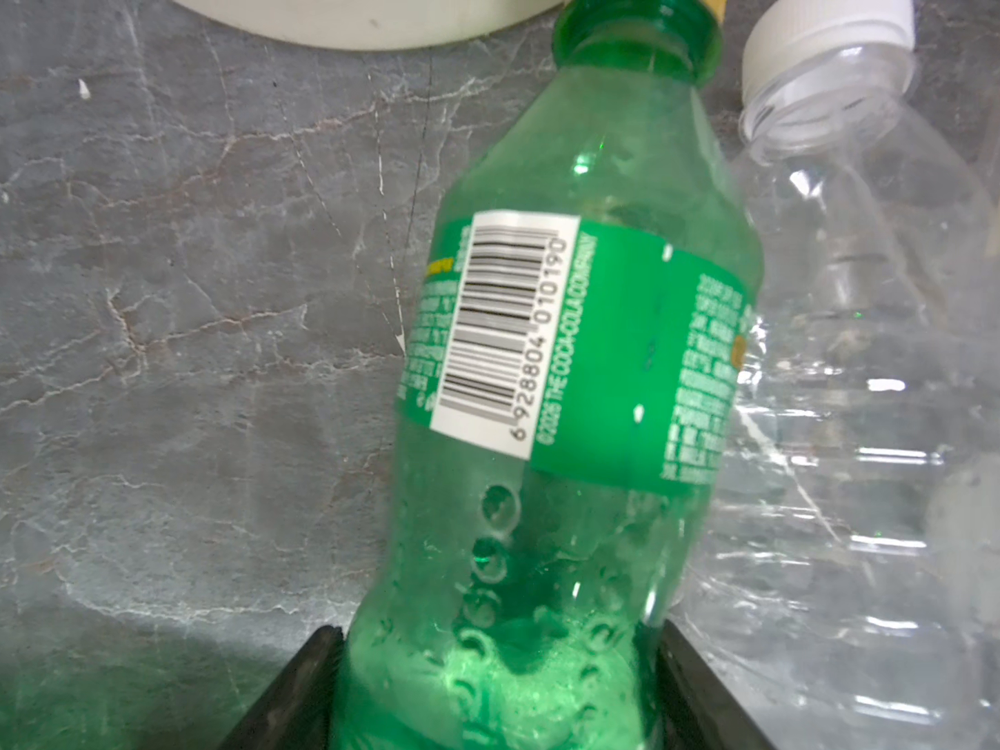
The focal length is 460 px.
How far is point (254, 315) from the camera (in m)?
0.120
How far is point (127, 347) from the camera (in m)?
0.119
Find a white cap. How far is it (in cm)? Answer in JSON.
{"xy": [801, 29], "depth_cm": 9.9}
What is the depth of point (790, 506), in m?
0.127
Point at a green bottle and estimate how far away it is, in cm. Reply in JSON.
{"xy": [594, 274], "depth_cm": 6.1}
